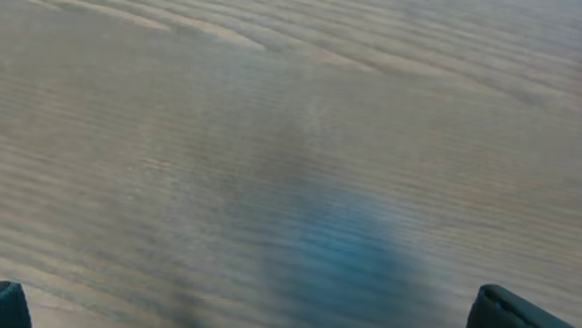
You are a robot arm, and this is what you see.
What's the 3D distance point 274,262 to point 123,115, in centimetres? 11.3 cm
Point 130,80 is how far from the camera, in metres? 0.267 m
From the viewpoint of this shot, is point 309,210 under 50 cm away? yep
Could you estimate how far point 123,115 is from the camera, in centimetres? 25.2 cm
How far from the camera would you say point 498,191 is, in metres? 0.268 m
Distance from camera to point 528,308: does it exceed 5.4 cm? yep
